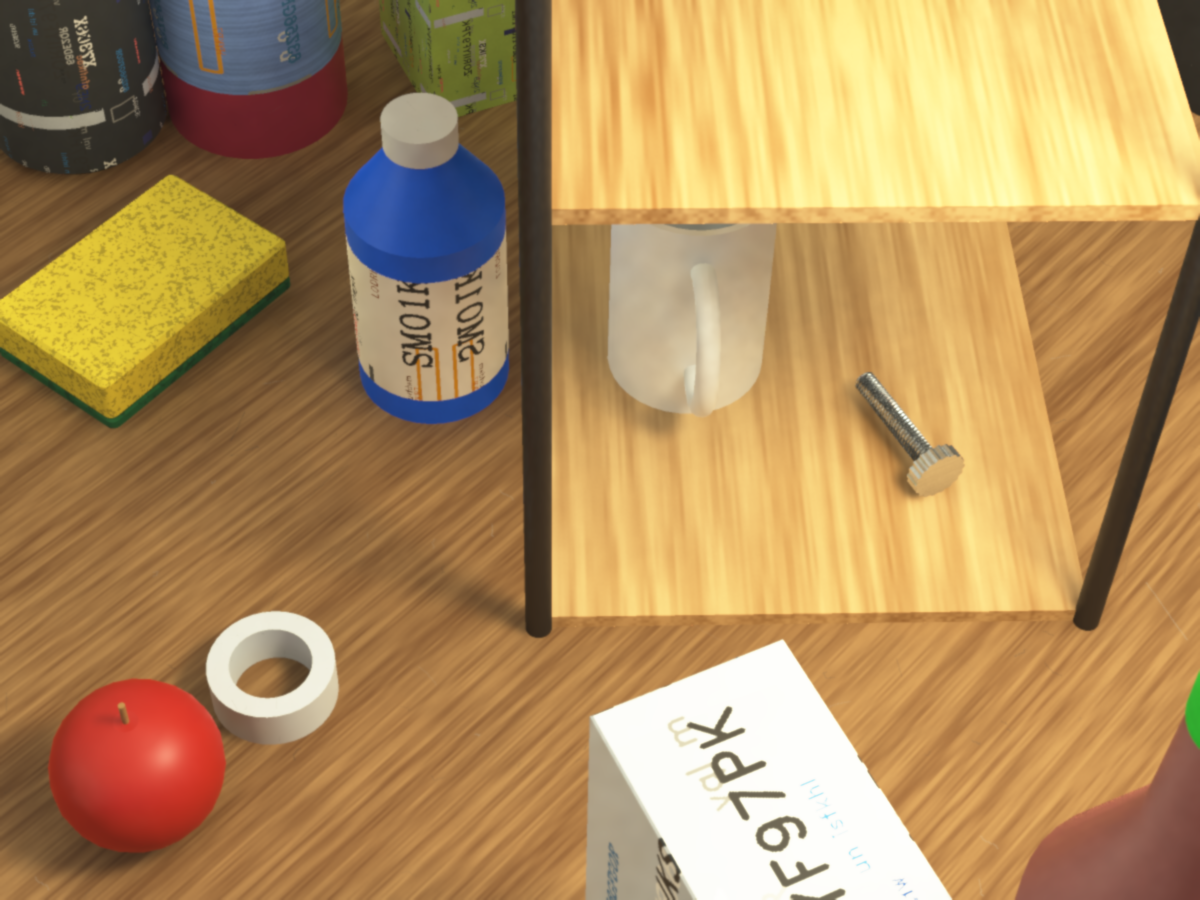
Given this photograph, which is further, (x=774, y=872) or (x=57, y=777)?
(x=57, y=777)

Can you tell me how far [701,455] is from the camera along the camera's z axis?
91.8 cm

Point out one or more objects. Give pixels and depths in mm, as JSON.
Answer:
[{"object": "sponge", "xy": [142, 300], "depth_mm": 940}, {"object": "bolt", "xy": [926, 459], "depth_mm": 889}]

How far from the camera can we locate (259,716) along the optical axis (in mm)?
816

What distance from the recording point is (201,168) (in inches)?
40.85

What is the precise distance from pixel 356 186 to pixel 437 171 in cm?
4.0

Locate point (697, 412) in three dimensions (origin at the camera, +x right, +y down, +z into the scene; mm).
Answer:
(40, -15, 885)

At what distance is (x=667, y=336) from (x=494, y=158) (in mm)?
191

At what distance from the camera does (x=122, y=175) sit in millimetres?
1033

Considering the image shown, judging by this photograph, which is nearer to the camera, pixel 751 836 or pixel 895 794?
pixel 751 836

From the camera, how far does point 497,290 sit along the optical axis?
2.951 feet

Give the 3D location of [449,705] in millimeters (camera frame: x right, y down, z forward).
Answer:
(-58, 99, 843)

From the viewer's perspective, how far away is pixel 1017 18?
75.9 centimetres

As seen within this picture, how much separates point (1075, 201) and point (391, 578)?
32.8 cm

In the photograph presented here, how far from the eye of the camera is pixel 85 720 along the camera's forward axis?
77.1 cm

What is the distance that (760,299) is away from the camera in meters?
0.902

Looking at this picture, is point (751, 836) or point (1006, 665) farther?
point (1006, 665)

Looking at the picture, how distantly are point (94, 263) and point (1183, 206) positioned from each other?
48.2 cm
